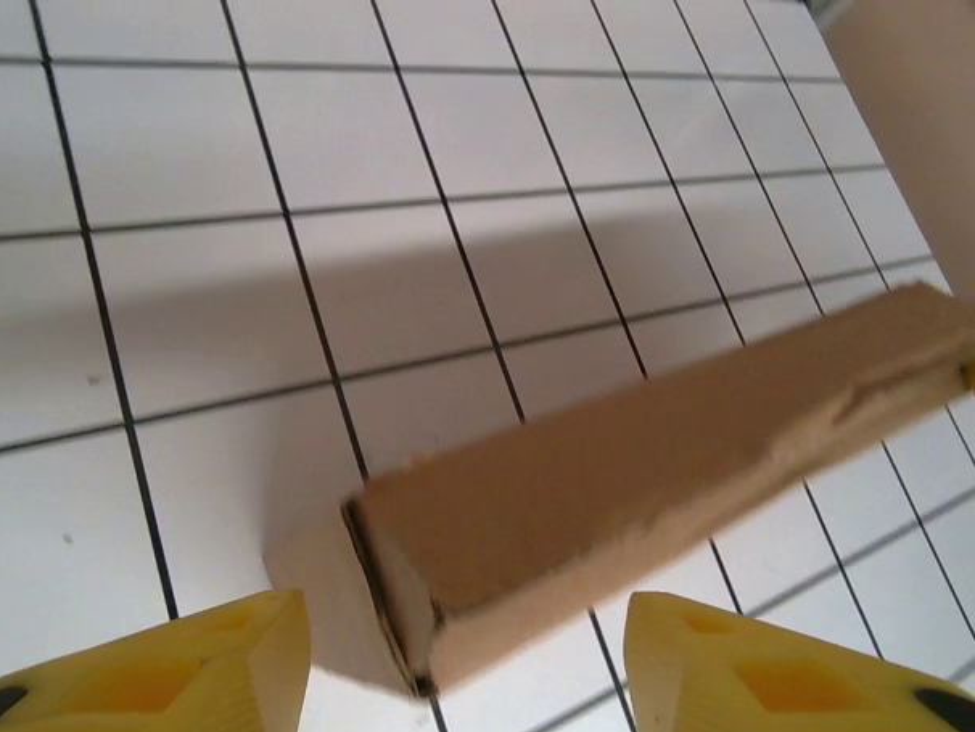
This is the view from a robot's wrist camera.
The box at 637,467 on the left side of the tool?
no

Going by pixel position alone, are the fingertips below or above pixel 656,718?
above

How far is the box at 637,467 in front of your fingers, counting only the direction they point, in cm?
approximately 7.3 cm

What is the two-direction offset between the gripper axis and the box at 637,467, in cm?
4.6 cm to the right, 2.1 cm down

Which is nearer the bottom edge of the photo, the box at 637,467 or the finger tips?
the finger tips

